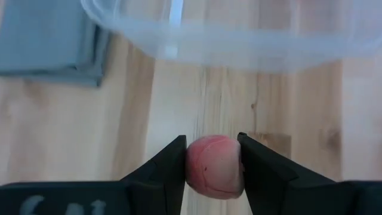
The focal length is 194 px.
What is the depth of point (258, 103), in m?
0.179
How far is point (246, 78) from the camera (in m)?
0.183
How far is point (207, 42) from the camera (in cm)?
11.5
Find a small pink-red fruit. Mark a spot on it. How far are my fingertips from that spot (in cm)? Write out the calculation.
Where the fingertips would meet: at (210, 143), depth ≈ 11.0 cm
Small pink-red fruit: at (214, 165), depth ≈ 8.5 cm
Forward = object depth − fingertip depth = 8.5 − 11.0 = -2.5 cm
Right of the fingertips ≈ -0.1 cm
Down from the fingertips ≈ 0.5 cm
Straight-line distance = √(forward² + right² + down²) = √((-2.5)² + (-0.1)² + 0.5²) = 2.6 cm
